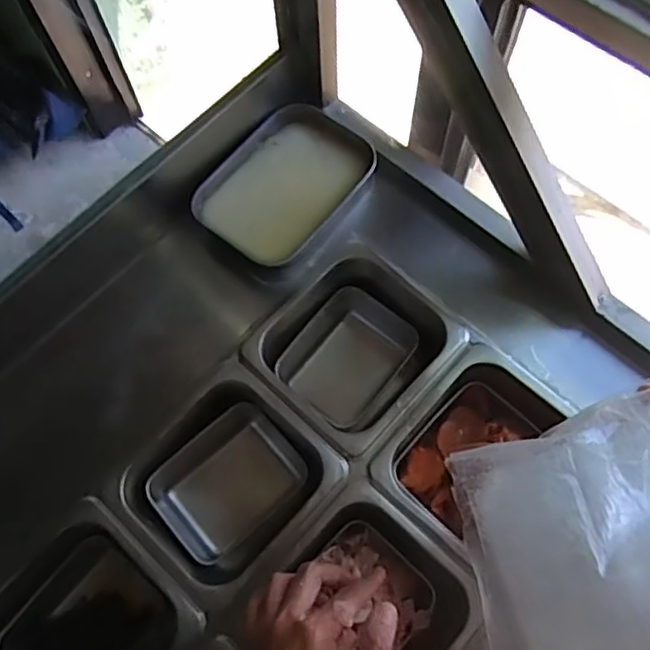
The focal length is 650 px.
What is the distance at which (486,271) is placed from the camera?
666 mm

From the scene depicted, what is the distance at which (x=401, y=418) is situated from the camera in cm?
61.5

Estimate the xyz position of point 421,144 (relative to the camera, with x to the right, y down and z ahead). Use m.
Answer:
(0.106, -0.198, 0.719)

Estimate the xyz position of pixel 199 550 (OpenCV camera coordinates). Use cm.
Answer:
(-12.2, 21.9, 63.9)

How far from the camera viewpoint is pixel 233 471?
705 mm

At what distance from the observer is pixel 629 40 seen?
46.9cm

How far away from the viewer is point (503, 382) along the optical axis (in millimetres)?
633

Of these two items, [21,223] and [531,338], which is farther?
[21,223]

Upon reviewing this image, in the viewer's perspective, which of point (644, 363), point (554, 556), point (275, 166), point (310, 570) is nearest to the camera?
point (554, 556)

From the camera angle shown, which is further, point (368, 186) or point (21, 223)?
point (21, 223)

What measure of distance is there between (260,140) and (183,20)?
1162mm

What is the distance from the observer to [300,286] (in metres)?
0.66

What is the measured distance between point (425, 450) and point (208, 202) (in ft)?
1.08

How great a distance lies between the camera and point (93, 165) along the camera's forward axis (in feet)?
5.62

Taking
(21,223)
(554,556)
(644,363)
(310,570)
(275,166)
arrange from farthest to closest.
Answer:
(21,223) > (275,166) > (644,363) > (310,570) > (554,556)

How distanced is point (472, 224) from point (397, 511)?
0.29 meters

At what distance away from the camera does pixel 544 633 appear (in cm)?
44.9

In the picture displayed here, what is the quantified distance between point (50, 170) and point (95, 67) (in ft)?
0.95

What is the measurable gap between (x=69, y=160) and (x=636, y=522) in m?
1.59

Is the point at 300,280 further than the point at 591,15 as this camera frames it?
Yes

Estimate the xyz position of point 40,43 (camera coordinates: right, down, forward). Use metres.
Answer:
(-0.618, -0.611, 1.412)

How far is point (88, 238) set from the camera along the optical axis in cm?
106.1

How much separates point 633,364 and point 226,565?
433 mm
